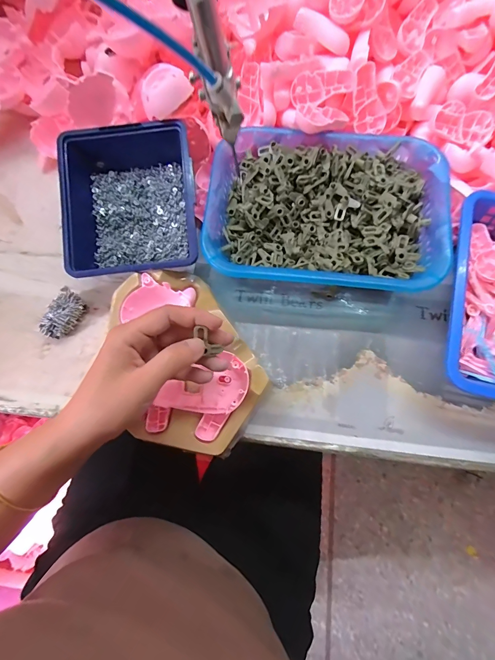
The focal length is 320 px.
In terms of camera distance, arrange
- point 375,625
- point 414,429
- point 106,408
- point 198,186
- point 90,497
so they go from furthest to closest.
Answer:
point 375,625
point 90,497
point 198,186
point 414,429
point 106,408

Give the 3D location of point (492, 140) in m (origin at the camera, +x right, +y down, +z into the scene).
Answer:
(0.281, -0.217, 0.362)

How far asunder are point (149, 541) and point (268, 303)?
0.964 feet

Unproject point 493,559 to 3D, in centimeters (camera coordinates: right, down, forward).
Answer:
(71.0, 66.0, 90.9)

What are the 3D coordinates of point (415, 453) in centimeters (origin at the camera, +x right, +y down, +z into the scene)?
(17.6, 13.0, 33.2)

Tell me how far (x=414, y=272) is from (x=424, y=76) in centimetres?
22.3

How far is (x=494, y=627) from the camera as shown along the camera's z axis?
88.8 cm

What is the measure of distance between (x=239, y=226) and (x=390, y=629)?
114.8cm

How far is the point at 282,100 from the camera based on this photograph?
0.35 m

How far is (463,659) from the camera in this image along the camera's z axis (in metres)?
0.89

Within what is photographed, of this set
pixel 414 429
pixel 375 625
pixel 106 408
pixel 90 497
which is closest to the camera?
pixel 106 408

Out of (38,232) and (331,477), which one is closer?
(38,232)

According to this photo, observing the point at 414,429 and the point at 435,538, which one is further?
the point at 435,538

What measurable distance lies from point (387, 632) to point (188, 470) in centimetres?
86.3

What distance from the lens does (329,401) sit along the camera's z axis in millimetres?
348

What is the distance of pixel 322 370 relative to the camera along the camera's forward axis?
0.36 m

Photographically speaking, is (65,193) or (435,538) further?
(435,538)

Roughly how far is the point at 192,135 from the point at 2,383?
37.8cm

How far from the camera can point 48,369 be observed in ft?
1.22

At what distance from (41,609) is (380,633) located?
1.05 metres

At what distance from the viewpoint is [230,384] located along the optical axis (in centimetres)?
32.3

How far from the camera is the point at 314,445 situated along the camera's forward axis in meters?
0.34

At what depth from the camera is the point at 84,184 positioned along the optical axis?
373 mm
